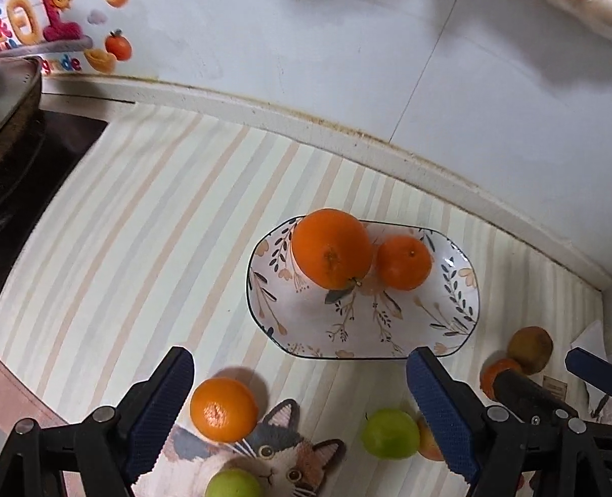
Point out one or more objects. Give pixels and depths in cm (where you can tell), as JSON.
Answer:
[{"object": "floral plate", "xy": [398, 331], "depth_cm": 32.6}, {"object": "smaller orange", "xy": [404, 260], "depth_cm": 31.4}, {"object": "brownish fruit", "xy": [532, 350], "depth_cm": 29.5}, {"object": "black hob", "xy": [3, 224]}]

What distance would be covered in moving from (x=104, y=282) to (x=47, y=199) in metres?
0.19

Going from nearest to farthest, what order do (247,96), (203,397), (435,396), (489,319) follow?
(435,396)
(203,397)
(489,319)
(247,96)

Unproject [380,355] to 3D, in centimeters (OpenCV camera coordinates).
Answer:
(7.6, 10.8, 29.6)

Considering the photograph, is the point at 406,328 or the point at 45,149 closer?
the point at 406,328

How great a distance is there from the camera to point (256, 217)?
37.3cm

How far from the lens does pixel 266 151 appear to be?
16.48 inches

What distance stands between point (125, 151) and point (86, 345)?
0.28 m

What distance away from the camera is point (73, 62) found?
0.38 meters

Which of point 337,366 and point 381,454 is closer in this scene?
point 381,454

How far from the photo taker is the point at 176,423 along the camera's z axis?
0.856 ft

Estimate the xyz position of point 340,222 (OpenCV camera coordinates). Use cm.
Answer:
(3.2, -2.5, 29.2)

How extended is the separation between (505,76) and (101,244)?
1.663 ft

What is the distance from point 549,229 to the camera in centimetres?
38.8

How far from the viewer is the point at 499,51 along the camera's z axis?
0.722 feet

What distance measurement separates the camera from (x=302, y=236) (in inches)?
11.58

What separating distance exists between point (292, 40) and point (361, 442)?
0.45 metres

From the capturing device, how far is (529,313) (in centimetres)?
36.9
